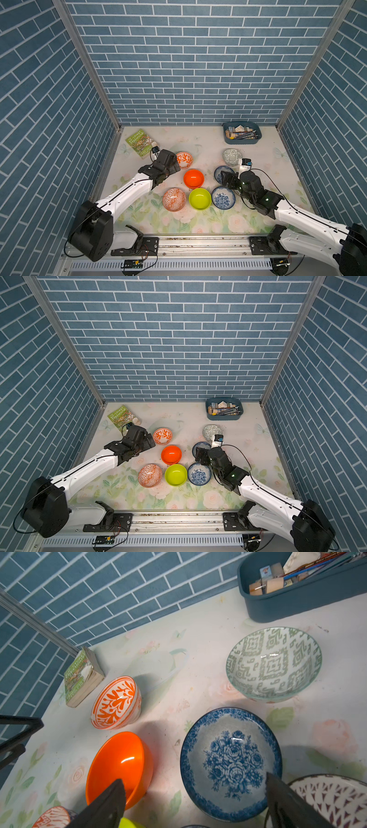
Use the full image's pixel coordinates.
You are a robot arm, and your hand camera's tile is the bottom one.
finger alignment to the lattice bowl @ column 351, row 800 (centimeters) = 14.2 right, 5.3 down
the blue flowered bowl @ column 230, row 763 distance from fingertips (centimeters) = 14.2
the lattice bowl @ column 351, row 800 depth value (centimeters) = 13.8
